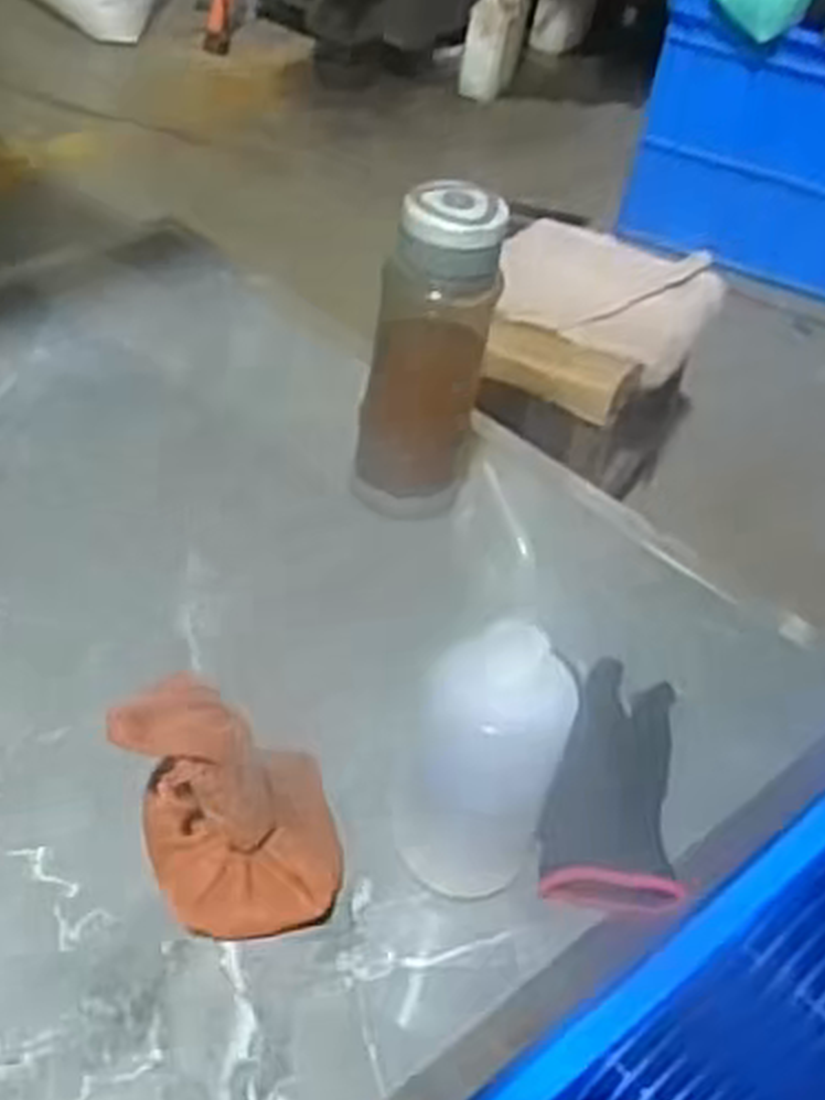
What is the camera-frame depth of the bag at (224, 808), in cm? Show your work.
Opposite edges: (185, 674), (269, 938)
True span across the view ≈ 14.1 cm
Span in the image = √((269 − 185)² + (938 − 674)²) = 277 px
Focal length ≈ 1280 px
Distance = focal length × true span ÷ span in the image = 1280 × 14.1 ÷ 277 = 65.2 cm
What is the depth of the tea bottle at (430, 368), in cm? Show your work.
Opposite edges: (458, 179), (402, 516)
True span across the view ≈ 23.3 cm
Span in the image = √((458 − 402)² + (516 − 179)²) = 342 px
Distance = focal length × true span ÷ span in the image = 1280 × 23.3 ÷ 342 = 87.2 cm
